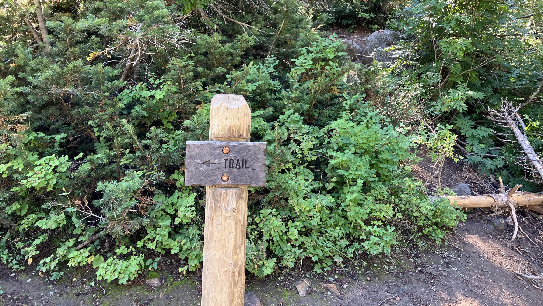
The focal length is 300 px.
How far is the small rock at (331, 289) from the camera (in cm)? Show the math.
Endpoints: (321, 283), (339, 296)
Physical size: about 22.1 cm
Apparent size = sqrt((339 - 321)^2 + (296 - 283)^2) = 22 px
Distance from the camera = focal length * physical size / apparent size = 300 * 22.1 / 22 = 301.4 cm
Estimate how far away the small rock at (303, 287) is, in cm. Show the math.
Endpoints: (296, 289), (310, 282)
Physical size: about 15.2 cm
Apparent size = sqrt((310 - 296)^2 + (289 - 282)^2) = 16 px
Distance from the camera = focal length * physical size / apparent size = 300 * 15.2 / 16 = 285.0 cm
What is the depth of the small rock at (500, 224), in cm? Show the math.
Endpoints: (492, 224), (507, 224)
Physical size: about 21.7 cm
Apparent size = 507 - 492 = 15 px
Distance from the camera = focal length * physical size / apparent size = 300 * 21.7 / 15 = 434.0 cm
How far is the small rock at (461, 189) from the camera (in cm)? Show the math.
Endpoints: (452, 189), (470, 189)
Physical size: about 28.9 cm
Apparent size = 470 - 452 = 18 px
Distance from the camera = focal length * physical size / apparent size = 300 * 28.9 / 18 = 481.7 cm
